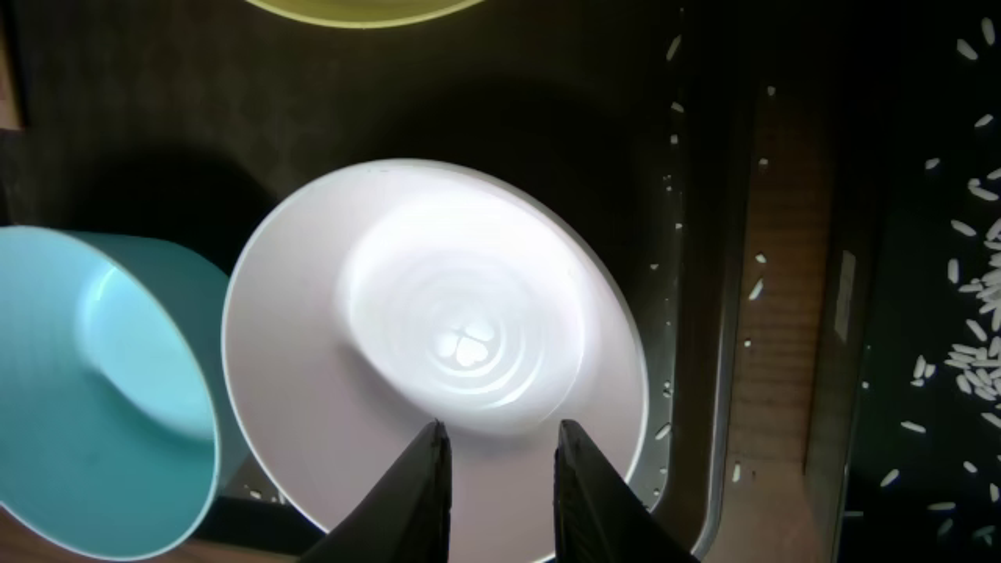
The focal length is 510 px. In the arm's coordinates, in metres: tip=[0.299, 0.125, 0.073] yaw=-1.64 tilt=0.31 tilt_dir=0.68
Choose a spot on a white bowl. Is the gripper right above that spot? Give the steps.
White bowl: pixel (426, 305)
Going straight down, the gripper lands at: (546, 338)
Offset right in the picture ≈ -0.043 m
Offset up in the picture ≈ 0.008 m
Picture right, in the arm's axes = (cos(yaw), sin(yaw)) = (cos(-1.64), sin(-1.64)) = (-0.069, -0.998)
Picture up, in the arm's axes = (-sin(yaw), cos(yaw)) = (0.998, -0.069)
Move = offset right × picture right + offset up × picture up = -0.043 × (-0.069, -0.998) + 0.008 × (0.998, -0.069) = (0.011, 0.042) m
New position = tip + move = (0.299, 0.125) + (0.011, 0.042) = (0.310, 0.167) m
Length of the move = √(0.011² + 0.042²) = 0.043 m
Lined up (within 0.02 m)? 0.043 ≥ 0.02, so no
